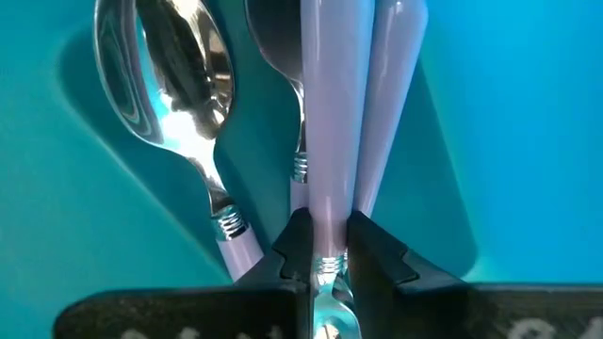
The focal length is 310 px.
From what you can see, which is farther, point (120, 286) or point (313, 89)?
point (120, 286)

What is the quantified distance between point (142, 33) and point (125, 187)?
0.06 metres

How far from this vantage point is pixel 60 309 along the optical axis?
0.14 metres

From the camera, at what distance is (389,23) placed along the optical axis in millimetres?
79

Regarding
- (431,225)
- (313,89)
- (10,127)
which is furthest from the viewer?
(431,225)

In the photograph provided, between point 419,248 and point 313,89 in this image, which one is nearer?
point 313,89

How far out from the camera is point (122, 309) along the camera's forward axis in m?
0.04

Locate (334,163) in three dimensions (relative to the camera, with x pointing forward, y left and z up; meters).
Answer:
(0.086, -0.008, 0.002)

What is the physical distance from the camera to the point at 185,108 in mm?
96

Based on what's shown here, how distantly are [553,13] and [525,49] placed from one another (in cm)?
1.2

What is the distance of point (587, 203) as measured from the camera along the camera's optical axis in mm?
135

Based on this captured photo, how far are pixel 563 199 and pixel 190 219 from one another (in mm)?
161

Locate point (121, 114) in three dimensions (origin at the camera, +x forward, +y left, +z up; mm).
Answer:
(95, 59, 17)

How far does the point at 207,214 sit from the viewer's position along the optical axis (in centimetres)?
12.2

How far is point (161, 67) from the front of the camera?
90 mm

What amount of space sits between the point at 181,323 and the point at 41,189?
113 mm

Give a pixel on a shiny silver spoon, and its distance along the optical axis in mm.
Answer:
(174, 94), 93 mm

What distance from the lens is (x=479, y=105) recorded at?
0.11 meters
